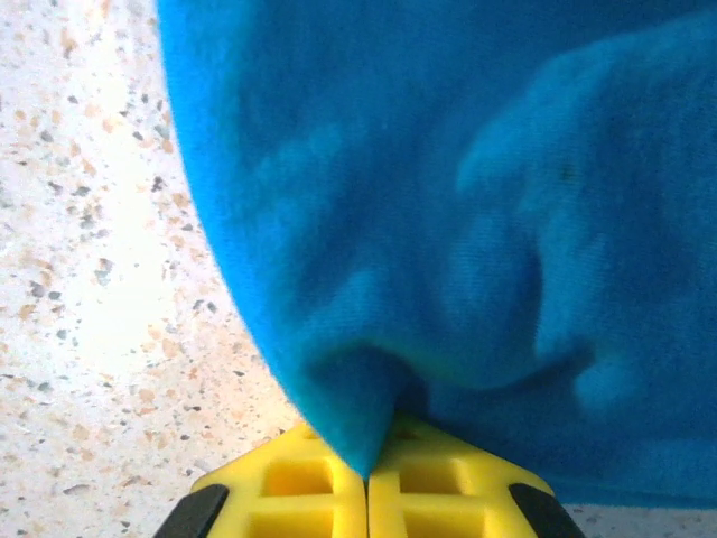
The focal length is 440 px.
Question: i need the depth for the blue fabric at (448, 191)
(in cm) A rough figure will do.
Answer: 8

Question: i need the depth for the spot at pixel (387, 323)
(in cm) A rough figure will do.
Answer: 7

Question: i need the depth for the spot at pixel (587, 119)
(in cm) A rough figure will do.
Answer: 8

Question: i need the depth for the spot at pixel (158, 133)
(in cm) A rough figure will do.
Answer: 8

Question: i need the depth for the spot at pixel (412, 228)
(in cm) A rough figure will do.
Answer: 8

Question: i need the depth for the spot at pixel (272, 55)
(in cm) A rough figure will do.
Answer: 7

